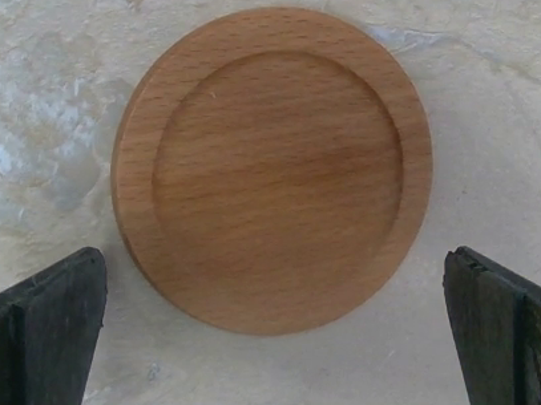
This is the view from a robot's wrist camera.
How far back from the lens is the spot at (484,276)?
~4.7 in
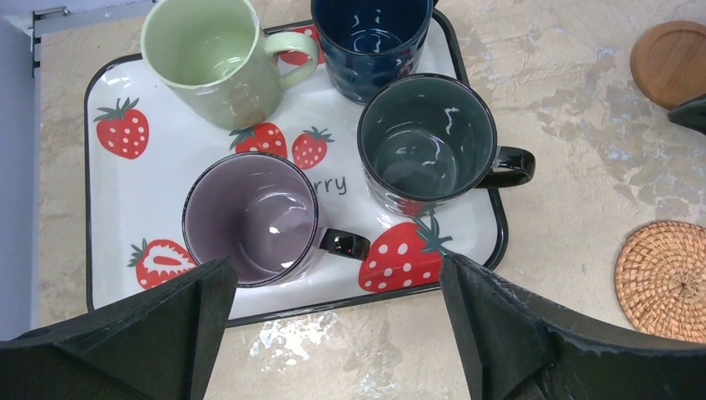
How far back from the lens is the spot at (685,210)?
~11.9 in
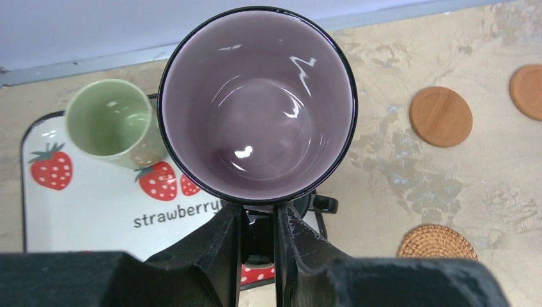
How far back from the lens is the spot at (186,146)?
~5.1 in
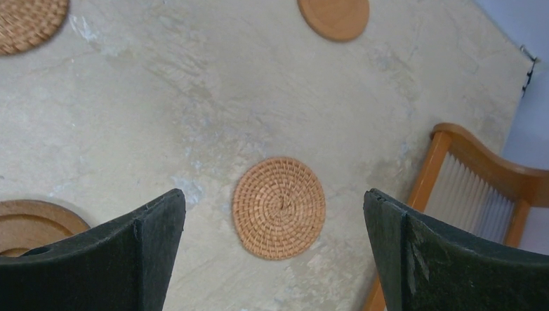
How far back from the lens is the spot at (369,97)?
~13.9 in
